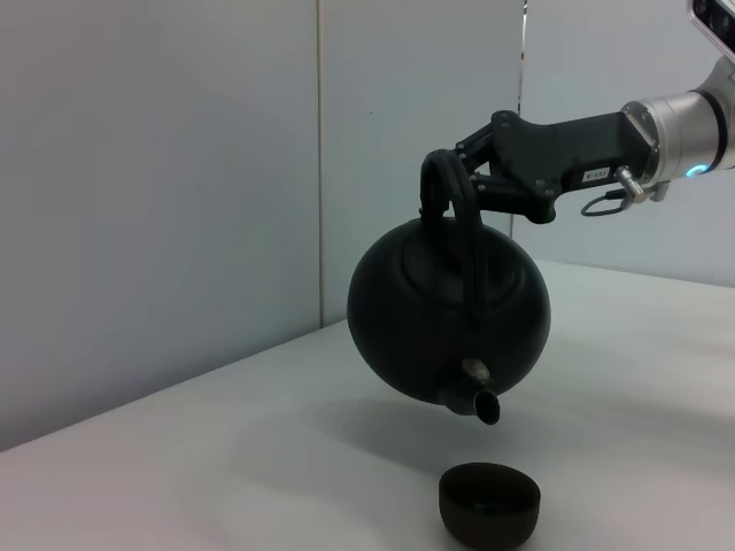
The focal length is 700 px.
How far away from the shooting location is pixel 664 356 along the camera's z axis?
622 mm

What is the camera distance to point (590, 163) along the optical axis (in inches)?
16.79

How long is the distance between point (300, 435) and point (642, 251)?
1.978ft

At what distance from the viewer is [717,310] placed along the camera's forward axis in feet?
2.467

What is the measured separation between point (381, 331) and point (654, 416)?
0.772 feet

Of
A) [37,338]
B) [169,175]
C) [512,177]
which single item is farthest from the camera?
[169,175]

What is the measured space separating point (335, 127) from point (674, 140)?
32.6 centimetres

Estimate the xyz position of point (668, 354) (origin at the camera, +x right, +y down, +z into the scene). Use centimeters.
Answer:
(27.5, 6.8, 62.9)

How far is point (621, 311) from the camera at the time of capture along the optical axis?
0.749 metres

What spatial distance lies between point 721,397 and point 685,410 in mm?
44

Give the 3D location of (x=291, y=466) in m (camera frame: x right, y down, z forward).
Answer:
(-0.043, 0.118, 0.438)

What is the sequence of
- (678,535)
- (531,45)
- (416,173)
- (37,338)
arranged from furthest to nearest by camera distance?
1. (531,45)
2. (416,173)
3. (37,338)
4. (678,535)

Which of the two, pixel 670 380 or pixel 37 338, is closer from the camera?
pixel 37 338

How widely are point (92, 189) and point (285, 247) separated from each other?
19.6cm

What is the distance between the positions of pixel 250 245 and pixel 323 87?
0.163 m

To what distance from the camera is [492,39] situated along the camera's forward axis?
2.839 feet

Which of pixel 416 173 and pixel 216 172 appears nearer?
pixel 216 172

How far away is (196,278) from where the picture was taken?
0.570 metres

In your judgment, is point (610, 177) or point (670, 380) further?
point (670, 380)

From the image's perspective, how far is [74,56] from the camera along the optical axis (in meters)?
0.461

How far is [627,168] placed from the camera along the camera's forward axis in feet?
1.431

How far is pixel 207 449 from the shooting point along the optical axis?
1.514 feet

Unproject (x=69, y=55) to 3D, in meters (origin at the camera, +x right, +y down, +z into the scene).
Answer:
(-0.188, -0.145, 0.459)
